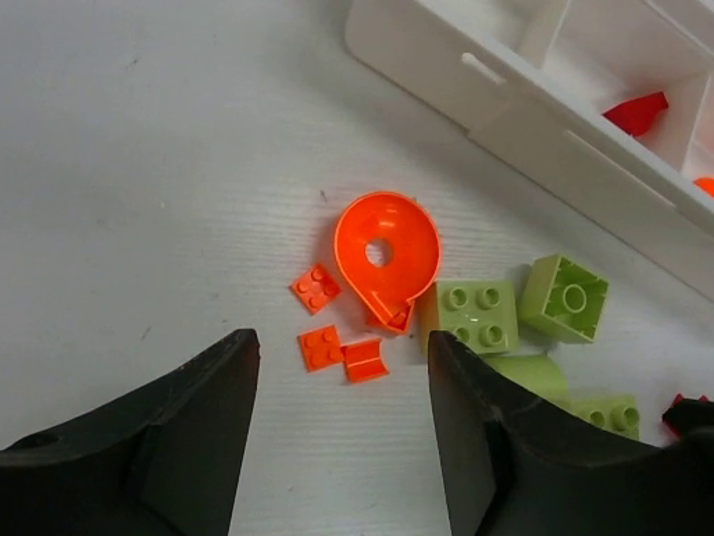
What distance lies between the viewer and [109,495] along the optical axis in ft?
0.211

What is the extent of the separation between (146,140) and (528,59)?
17.6 cm

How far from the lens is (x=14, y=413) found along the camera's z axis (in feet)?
0.620

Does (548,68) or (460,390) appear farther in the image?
(548,68)

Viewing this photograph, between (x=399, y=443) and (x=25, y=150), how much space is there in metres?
0.186

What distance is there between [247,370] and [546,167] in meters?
0.182

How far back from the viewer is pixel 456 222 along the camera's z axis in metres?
0.257

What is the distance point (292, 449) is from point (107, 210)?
4.62 inches

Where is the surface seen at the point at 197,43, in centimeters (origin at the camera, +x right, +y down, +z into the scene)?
(-6.7, -9.4, 23.2)

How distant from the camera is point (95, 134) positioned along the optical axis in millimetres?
213

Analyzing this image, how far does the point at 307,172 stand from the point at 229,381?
135 millimetres

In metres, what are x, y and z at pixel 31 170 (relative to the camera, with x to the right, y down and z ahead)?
(-0.121, -0.036, 0.204)

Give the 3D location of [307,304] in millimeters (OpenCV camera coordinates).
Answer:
(-20, 15, 226)

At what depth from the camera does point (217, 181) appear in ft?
0.737

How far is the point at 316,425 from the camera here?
0.221 metres

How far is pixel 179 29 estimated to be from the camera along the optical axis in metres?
0.230

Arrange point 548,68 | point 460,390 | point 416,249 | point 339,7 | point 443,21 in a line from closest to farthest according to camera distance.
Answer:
1. point 460,390
2. point 443,21
3. point 416,249
4. point 339,7
5. point 548,68

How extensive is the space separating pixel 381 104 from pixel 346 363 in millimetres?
120

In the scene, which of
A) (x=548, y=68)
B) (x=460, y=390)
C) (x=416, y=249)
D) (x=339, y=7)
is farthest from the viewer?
(x=548, y=68)

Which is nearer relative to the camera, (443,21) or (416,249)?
(443,21)

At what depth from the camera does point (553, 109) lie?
0.705ft

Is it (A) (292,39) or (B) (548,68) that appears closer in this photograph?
(A) (292,39)

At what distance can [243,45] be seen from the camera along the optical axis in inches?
9.37
